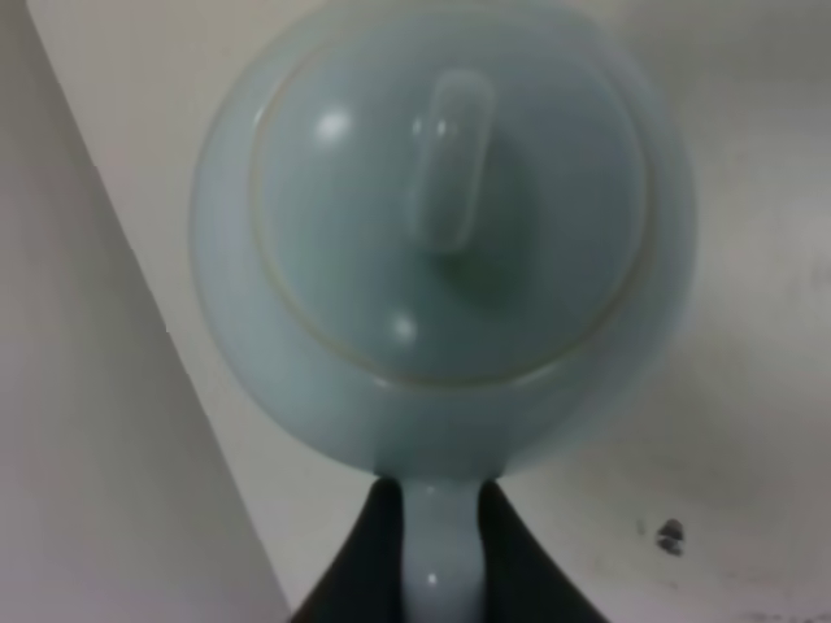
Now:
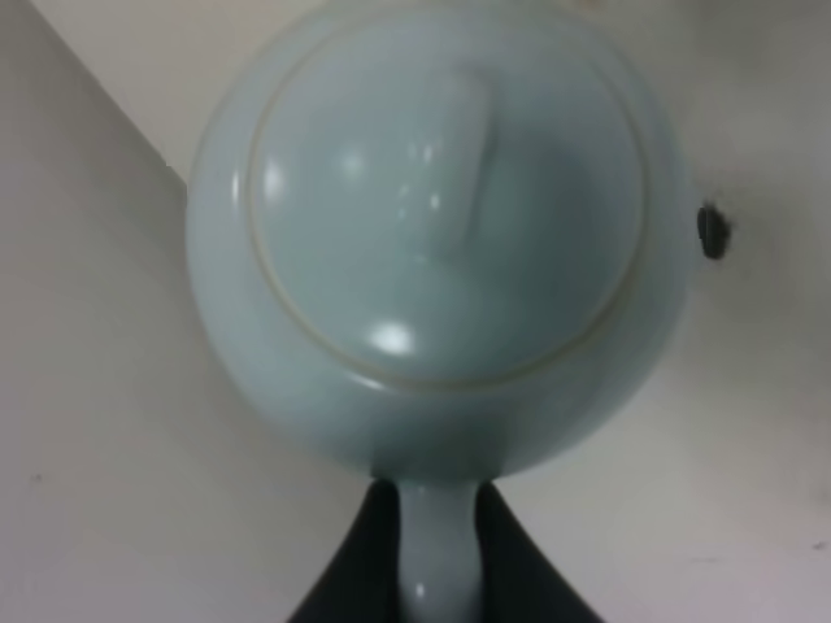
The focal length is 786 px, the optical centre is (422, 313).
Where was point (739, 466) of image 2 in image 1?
[523, 493]
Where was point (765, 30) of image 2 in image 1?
[677, 104]
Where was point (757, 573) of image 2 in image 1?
hidden
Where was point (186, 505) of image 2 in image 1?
out of view
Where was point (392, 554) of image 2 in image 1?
on the gripper
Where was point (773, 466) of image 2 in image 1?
[552, 499]
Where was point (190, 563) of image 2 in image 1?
out of view
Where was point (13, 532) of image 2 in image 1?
out of view
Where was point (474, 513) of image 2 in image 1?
on the gripper
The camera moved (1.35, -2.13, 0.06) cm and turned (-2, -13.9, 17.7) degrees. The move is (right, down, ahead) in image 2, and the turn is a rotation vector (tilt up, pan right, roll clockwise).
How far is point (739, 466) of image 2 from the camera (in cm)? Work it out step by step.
Same point in image 1: (523, 493)
Lens distortion: small
Without the rotation = (523, 493) rotated by (2, 13.9, -17.7) degrees = (773, 404)
Shift in y = 404 − 466 = -62 px
Pixels from centre = 404 − 313 = 91 px
Depth = (focal length × move down − pixels from centre × move ahead) / shift = (786 × (-2.13) − 91 × 0.06) / (-62) = (-1674.18 − 5.46) / (-62) = -1679.64 / (-62) = 27.1 cm
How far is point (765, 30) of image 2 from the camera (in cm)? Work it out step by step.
Same point in image 1: (677, 104)
Lens distortion: small
Without the rotation = (677, 104) rotated by (2, 13.9, -17.7) degrees = (818, -57)
Shift in y = -57 − 30 = -87 px
Pixels from centre = -57 − 313 = -370 px
Depth = (focal length × move down − pixels from centre × move ahead) / shift = (786 × (-2.13) − (-370) × 0.06) / (-87) = (-1674.18 − (-22.2)) / (-87) = -1651.98 / (-87) = 19.0 cm
